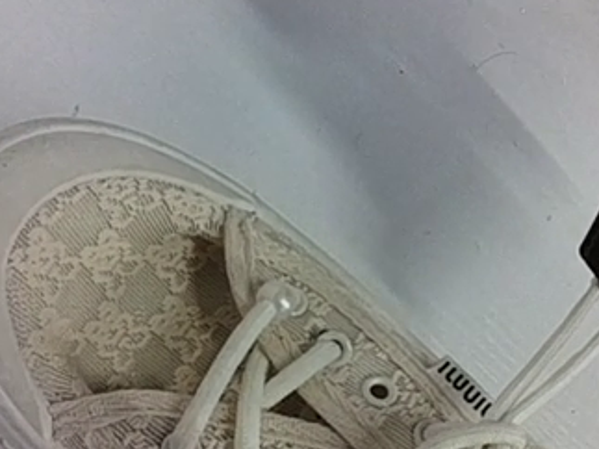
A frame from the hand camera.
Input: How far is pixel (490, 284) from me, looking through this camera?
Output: 23.8 centimetres
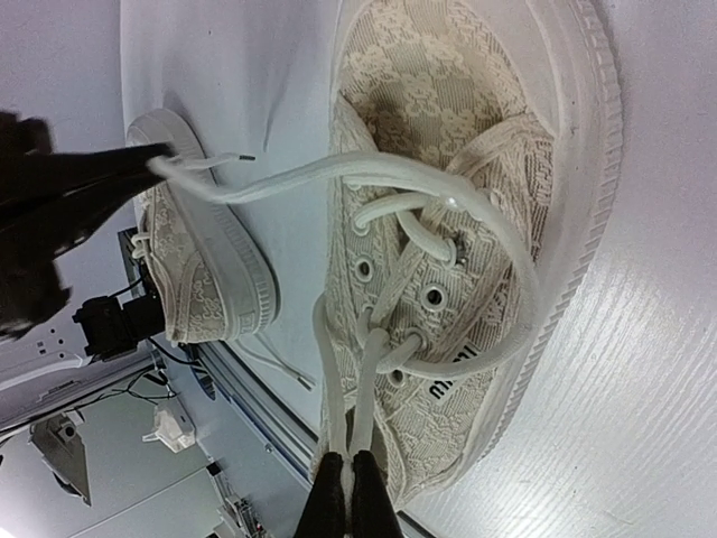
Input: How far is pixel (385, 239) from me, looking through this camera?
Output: 12.3 centimetres
